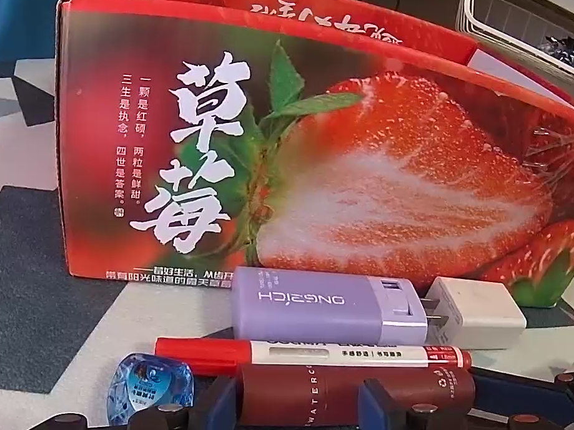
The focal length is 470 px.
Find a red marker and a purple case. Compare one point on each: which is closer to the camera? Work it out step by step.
Red marker: pixel (208, 356), depth ~ 17.3 cm
Purple case: pixel (274, 304), depth ~ 19.3 cm
Comparison: 17.3 < 19.3
Closer to the camera: red marker
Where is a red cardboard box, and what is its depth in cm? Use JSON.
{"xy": [236, 122], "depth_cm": 16.9}
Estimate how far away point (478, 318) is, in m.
0.220
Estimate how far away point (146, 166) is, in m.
0.174
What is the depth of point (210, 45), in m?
0.148
